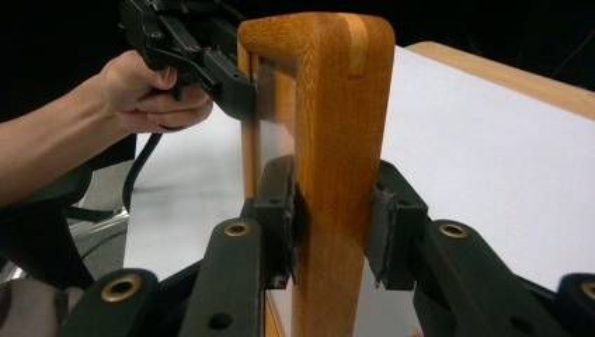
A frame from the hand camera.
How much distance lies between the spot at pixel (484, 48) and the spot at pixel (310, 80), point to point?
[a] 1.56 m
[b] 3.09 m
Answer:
a
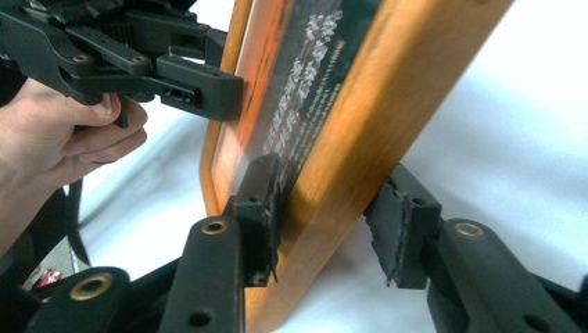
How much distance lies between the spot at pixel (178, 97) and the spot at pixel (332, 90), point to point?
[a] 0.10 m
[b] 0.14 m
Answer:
a
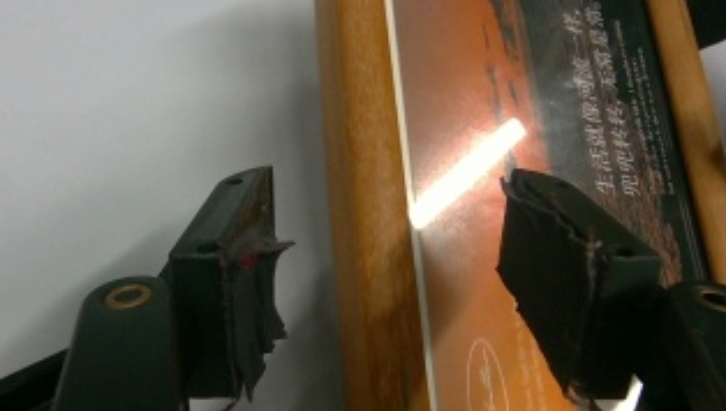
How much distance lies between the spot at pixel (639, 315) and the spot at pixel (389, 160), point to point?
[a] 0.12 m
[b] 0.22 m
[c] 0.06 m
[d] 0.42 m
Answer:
c
